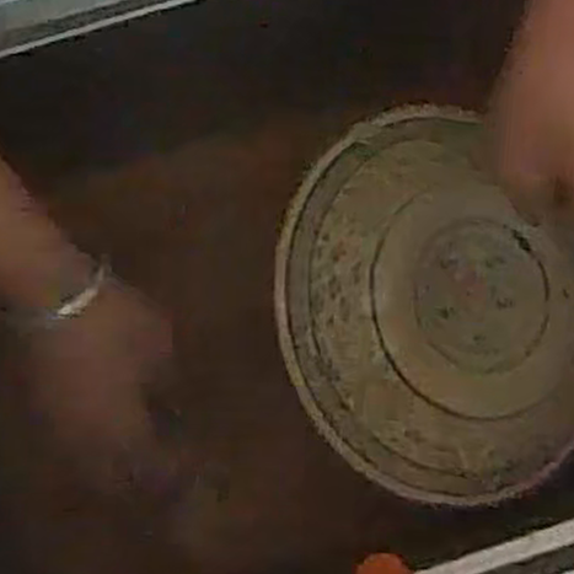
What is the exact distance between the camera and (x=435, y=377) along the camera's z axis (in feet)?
1.770

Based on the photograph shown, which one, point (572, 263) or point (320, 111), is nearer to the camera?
point (572, 263)

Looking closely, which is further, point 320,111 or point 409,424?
point 320,111

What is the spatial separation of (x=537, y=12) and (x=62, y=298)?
0.243 m

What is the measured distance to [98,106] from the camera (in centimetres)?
57.9

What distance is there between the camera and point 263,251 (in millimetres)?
600

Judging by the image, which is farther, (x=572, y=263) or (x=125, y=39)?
(x=125, y=39)

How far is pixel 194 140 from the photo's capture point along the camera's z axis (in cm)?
59.4

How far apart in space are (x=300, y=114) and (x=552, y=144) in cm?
23.5

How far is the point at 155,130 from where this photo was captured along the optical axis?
589 mm

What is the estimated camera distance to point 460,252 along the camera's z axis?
534mm

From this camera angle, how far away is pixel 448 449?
1.728 feet

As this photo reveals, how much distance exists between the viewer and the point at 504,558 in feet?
1.368

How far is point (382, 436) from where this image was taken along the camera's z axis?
54.2 centimetres

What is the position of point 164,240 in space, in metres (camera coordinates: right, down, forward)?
(-0.075, -0.029, 0.587)

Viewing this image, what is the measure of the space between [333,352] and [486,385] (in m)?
0.089

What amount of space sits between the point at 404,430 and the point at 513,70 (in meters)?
0.217

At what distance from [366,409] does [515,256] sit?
0.392 ft

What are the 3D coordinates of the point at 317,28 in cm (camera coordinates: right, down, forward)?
(1.9, -16.1, 59.9)

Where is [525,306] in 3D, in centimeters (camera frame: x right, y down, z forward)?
(12.7, 1.0, 51.5)

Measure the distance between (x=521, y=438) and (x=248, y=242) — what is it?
20.3cm
